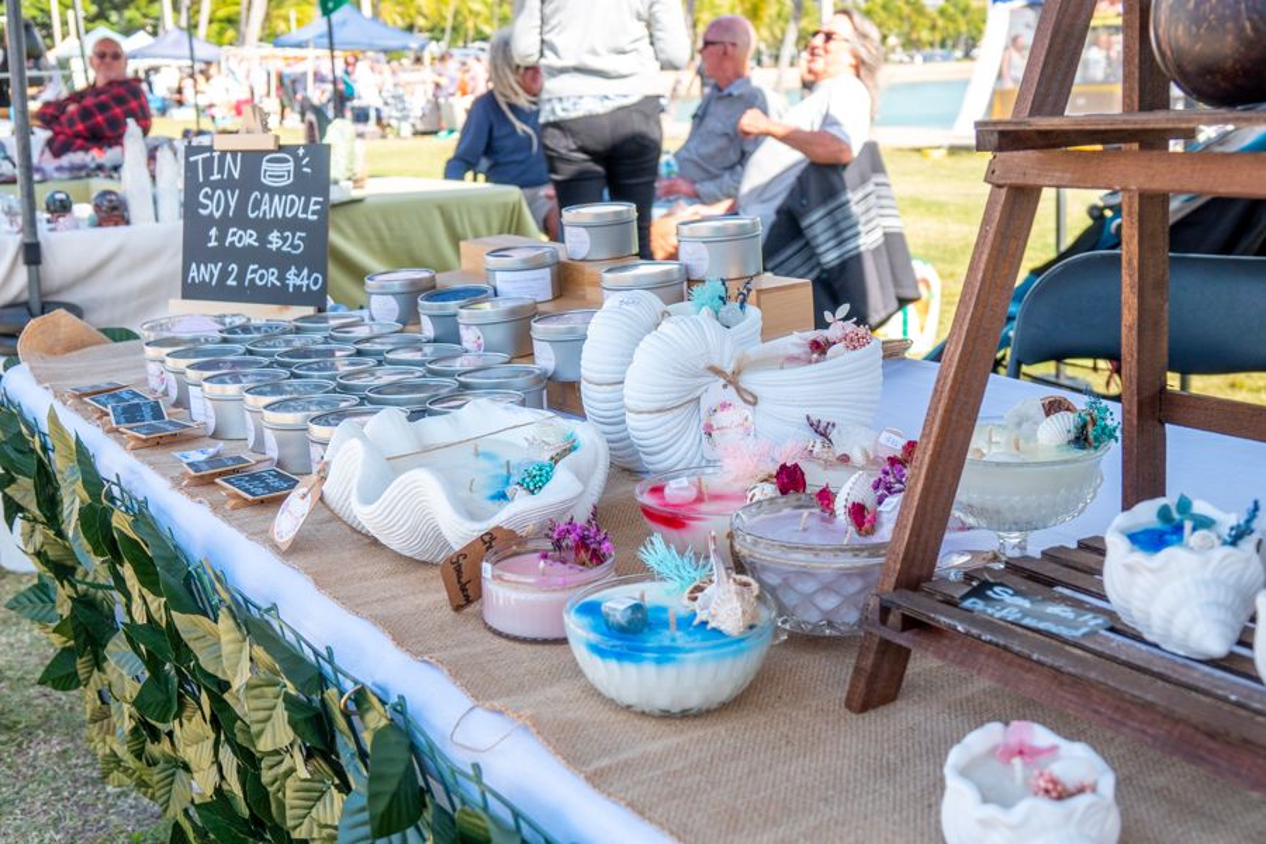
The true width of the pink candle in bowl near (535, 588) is 0.09 metres.
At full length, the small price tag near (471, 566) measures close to 0.06 metres.
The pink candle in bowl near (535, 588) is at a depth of 1.28 metres.
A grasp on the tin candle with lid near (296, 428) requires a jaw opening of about 0.07 metres.
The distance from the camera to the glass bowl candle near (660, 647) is 1.16 metres.
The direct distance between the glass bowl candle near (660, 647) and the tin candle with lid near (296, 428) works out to 0.61 metres.
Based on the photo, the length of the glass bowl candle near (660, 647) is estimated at 0.12 metres.
